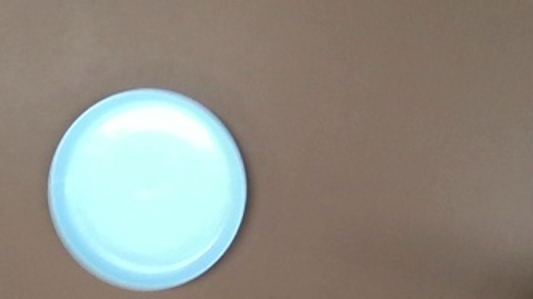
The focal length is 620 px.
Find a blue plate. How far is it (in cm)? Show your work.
Pixel: (148, 189)
Edges: (148, 88), (148, 290)
Apparent size = 290 - 88 = 202 px
Physical size: about 18.9 cm
Distance = focal length * physical size / apparent size = 620 * 18.9 / 202 = 58.0 cm
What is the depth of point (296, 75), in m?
0.571
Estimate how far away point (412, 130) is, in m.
0.567
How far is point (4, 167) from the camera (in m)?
0.607
